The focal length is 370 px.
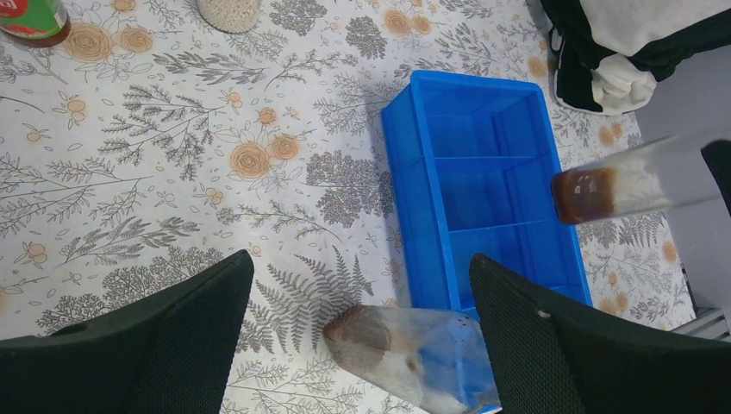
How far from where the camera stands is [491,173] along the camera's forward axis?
0.515 m

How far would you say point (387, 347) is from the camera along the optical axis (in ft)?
0.855

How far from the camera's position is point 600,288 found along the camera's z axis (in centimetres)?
56.7

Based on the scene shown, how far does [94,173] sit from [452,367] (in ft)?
1.105

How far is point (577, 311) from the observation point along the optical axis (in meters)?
0.087

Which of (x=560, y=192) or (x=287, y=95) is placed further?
(x=287, y=95)

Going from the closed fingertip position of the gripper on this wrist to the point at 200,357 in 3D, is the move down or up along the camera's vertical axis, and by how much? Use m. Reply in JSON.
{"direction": "down", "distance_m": 0.022}

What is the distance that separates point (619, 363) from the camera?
2.42 inches

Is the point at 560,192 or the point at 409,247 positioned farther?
the point at 409,247

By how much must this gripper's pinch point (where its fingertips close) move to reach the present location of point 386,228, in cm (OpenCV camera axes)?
(2.4, 0.2, 28.6)

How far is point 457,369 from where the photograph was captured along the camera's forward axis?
0.677 ft

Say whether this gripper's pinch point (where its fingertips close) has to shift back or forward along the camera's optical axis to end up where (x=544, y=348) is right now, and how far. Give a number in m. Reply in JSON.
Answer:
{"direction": "back", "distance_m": 0.062}

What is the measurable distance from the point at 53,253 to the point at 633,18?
29.53 inches

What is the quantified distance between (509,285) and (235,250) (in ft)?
1.007

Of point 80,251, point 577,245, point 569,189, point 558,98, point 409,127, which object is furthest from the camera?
point 558,98

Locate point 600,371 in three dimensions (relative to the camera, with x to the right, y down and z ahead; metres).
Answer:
(0.042, 0.029, 0.067)

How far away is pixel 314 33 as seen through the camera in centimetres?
44.8

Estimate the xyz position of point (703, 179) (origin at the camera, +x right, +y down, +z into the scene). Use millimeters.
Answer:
(237, -22, 259)

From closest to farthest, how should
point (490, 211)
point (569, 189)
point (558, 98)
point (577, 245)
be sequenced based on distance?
point (569, 189), point (577, 245), point (490, 211), point (558, 98)

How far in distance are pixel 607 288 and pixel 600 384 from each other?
61.2 cm

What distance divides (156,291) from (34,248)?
9.8cm

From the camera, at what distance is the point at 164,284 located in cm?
33.2

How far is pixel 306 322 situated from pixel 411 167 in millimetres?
196

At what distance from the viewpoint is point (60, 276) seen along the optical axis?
0.303 metres

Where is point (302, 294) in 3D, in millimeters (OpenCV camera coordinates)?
(-67, 86, 380)

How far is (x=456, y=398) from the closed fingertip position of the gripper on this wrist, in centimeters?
11.6

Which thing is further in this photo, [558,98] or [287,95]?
[558,98]
